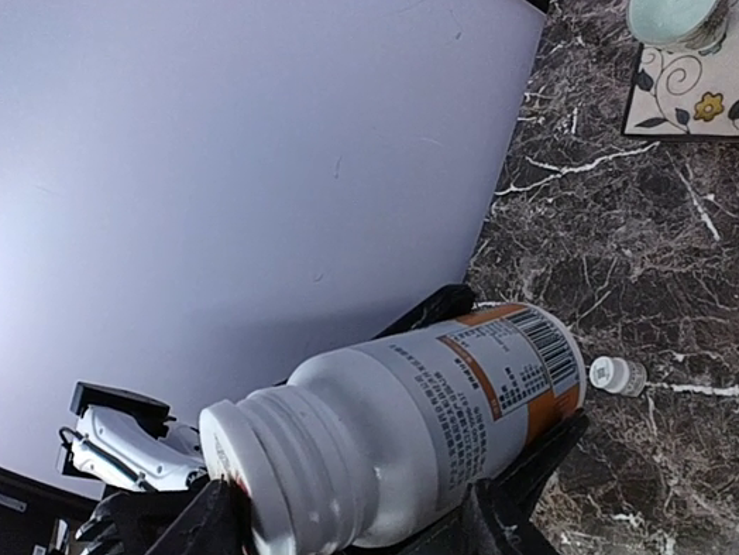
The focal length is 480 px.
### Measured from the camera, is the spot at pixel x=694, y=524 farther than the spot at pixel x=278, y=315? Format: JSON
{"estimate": false}

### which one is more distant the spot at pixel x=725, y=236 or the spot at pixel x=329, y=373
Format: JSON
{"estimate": "spot at pixel x=725, y=236"}

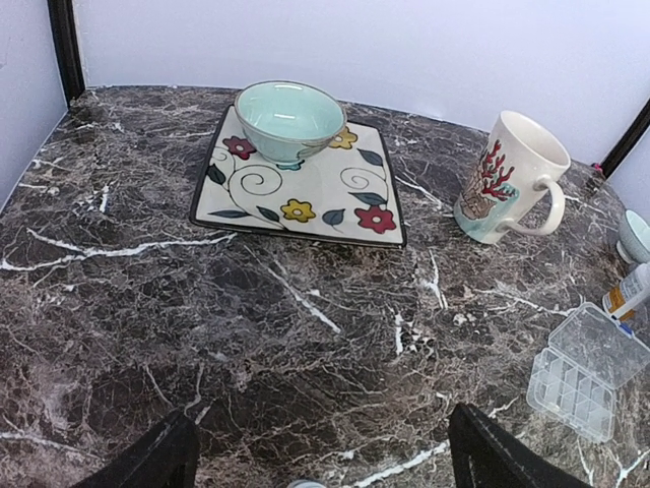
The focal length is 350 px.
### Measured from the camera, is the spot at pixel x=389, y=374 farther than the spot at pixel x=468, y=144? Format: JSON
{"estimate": false}

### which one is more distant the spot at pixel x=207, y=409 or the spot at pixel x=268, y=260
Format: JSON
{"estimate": "spot at pixel x=268, y=260"}

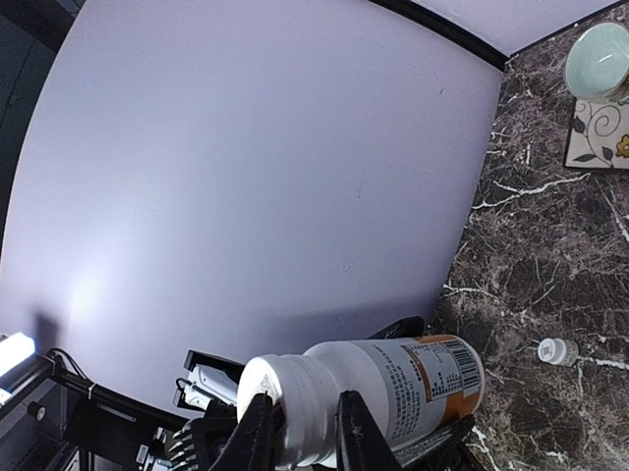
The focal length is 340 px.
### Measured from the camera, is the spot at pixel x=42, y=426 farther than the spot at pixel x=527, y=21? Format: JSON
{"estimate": true}

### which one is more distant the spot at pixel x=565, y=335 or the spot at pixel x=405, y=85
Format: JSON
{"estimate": "spot at pixel x=405, y=85"}

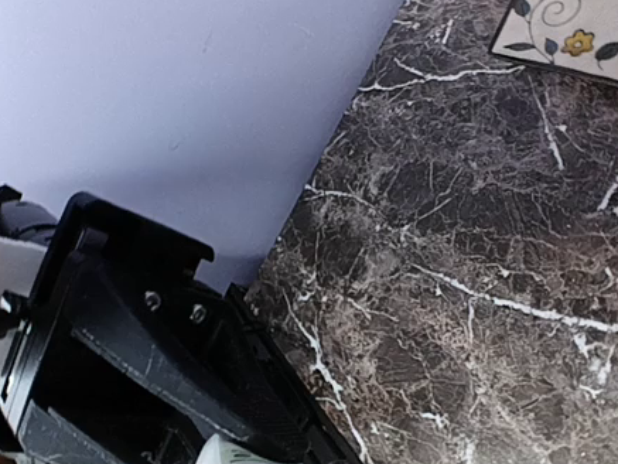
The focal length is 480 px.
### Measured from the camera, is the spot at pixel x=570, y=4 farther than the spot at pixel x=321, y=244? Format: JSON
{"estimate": false}

